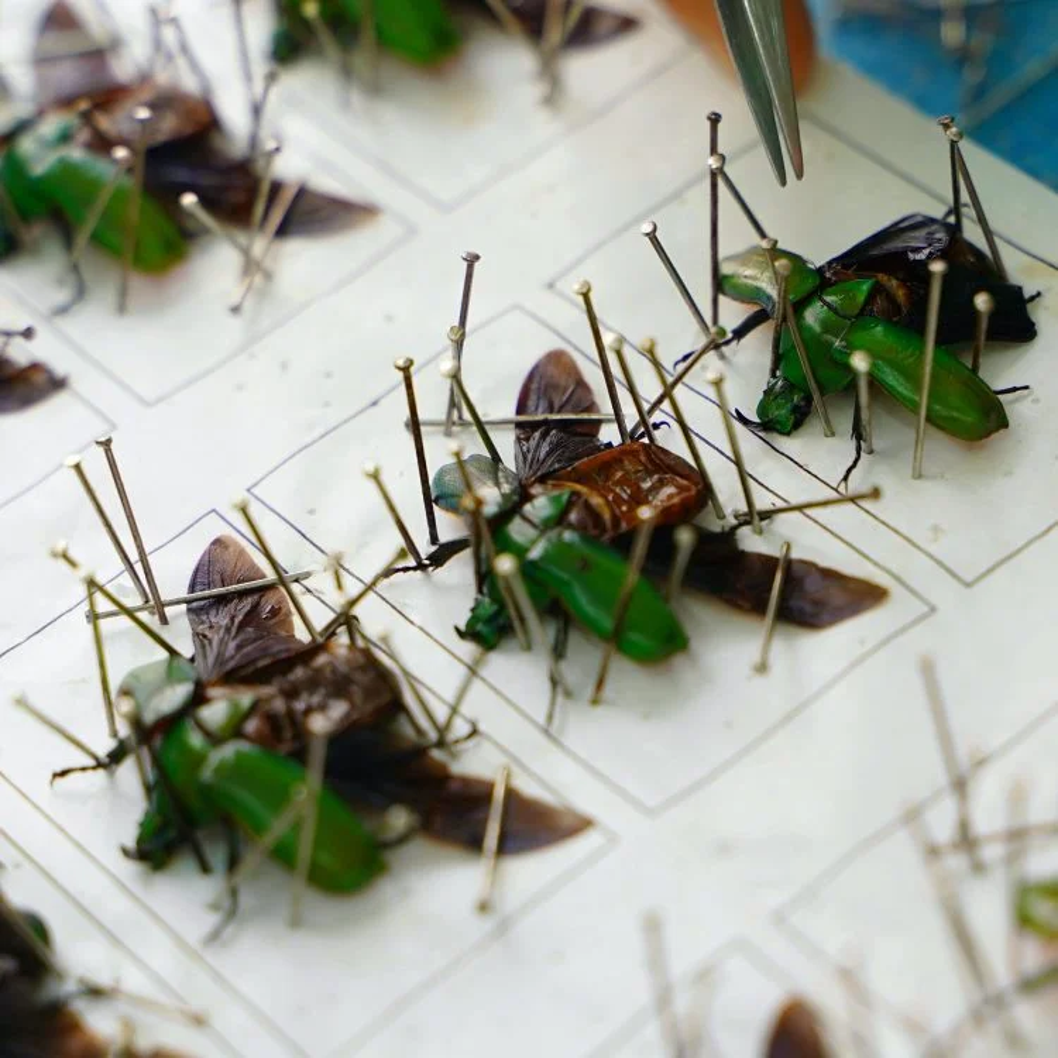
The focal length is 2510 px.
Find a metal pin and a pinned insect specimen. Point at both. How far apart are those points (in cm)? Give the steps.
Metal pin: at (209, 593), depth ≈ 27.2 cm
Pinned insect specimen: at (272, 735), depth ≈ 25.3 cm
Gap across the image ≈ 1.6 cm
Depth gap = 27.2 - 25.3 = 1.9 cm
Total distance = sqrt(gap across the image^2 + depth gap^2) = sqrt(1.6^2 + 1.9^2) = 2.5 cm
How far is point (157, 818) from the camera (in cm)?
25.4
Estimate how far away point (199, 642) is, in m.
0.267
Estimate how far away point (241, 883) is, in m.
0.253
